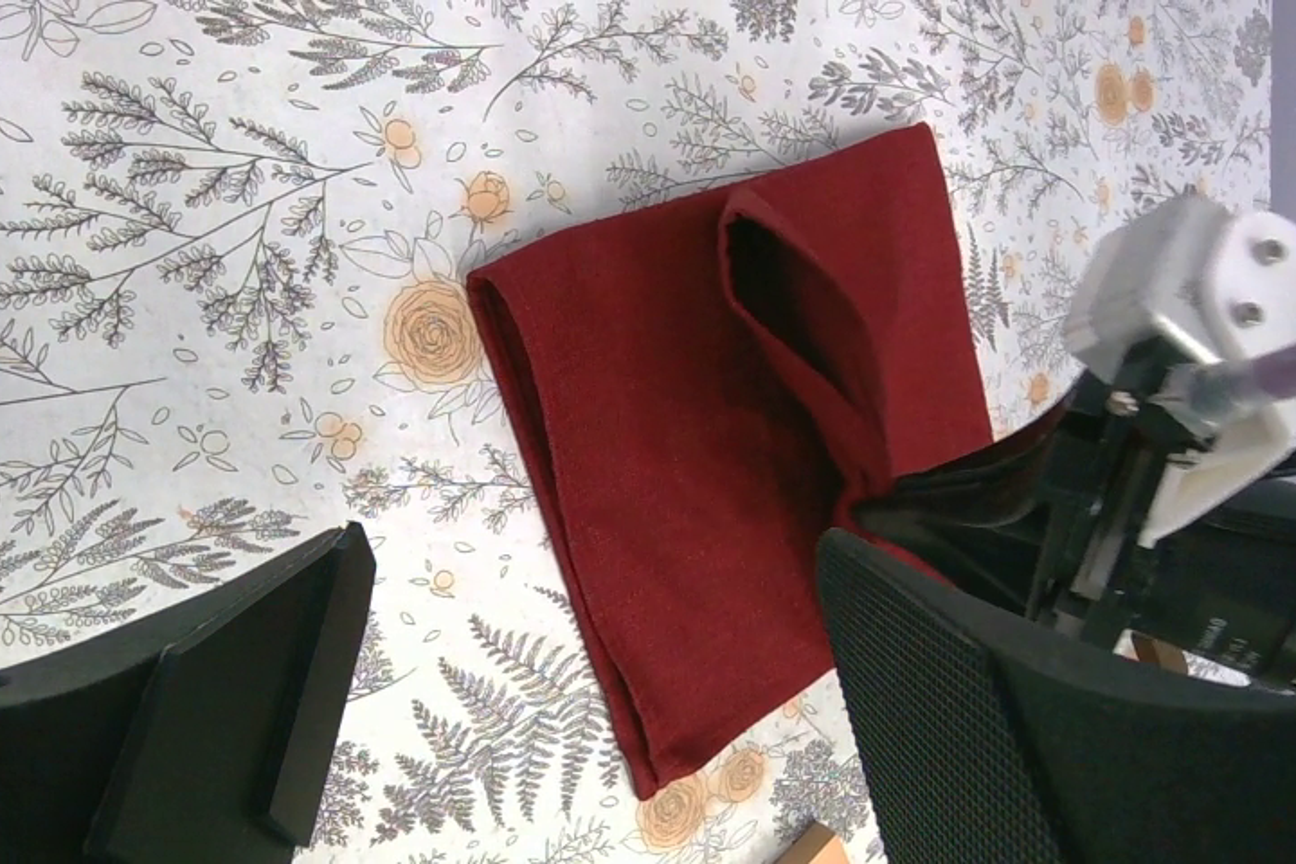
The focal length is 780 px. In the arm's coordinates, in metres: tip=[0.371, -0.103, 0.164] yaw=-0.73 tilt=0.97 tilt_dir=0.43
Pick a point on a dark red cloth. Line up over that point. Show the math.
Dark red cloth: pixel (726, 332)
Going straight down, the gripper lands at: (381, 486)
Gap right in the image ~ 0.149 m
Gap up in the image ~ 0.064 m
Image right, in the arm's axes = (cos(yaw), sin(yaw)) = (cos(-0.73), sin(-0.73)) = (0.745, -0.667)
Image up, in the arm's axes = (-sin(yaw), cos(yaw)) = (0.667, 0.745)
Move = gap right * image right + gap up * image up = 0.149 * (0.745, -0.667) + 0.064 * (0.667, 0.745) = (0.154, -0.052) m
Target = tip + move = (0.371, -0.103) + (0.154, -0.052) = (0.525, -0.155) m
Distance to move = sqrt(0.154**2 + (-0.052)**2) = 0.163 m
Lined up already (within 0.02 m)? 0.163 >= 0.02, so no
